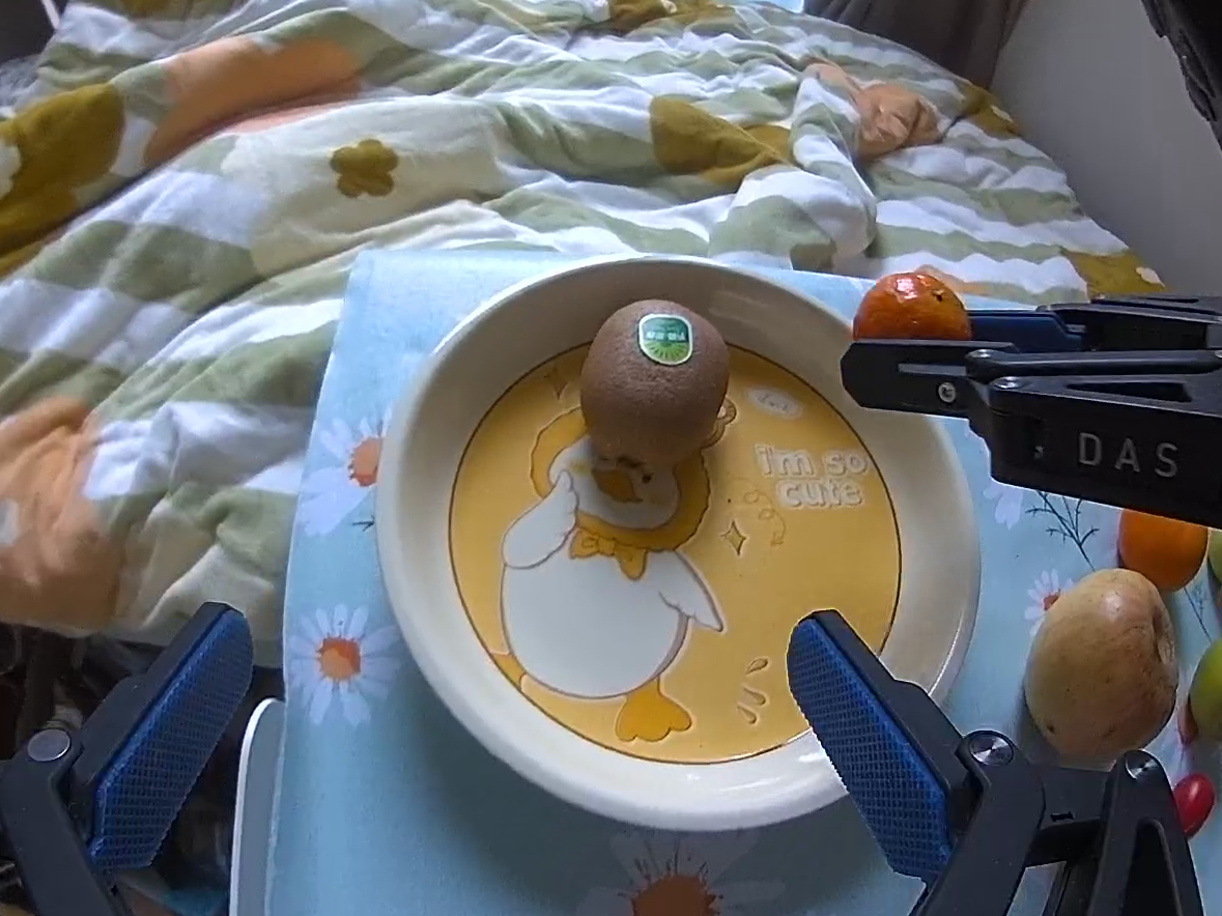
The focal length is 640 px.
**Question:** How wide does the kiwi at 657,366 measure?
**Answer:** 4.8 centimetres

